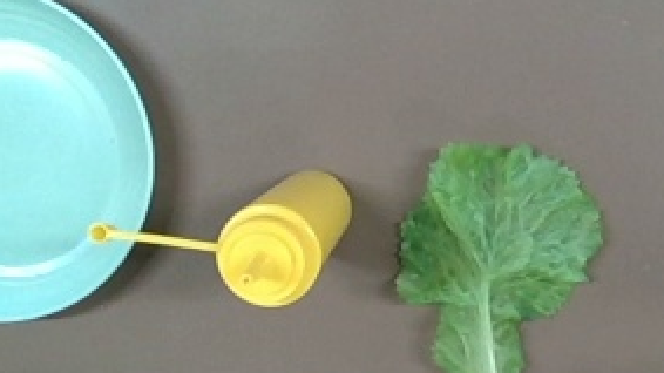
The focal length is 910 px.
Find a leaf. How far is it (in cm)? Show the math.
Position in the image: (500, 235)
Edge pixels: (440, 366), (539, 154)
Span in pixels = sqrt((539 - 440)^2 + (366 - 154)^2) = 234 px
Real span: about 14.0 cm
Depth = focal length * real span / span in pixels = 910 * 14.0 / 234 = 54.4 cm
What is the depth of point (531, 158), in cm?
53.2
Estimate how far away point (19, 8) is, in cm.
51.8
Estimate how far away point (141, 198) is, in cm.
53.1
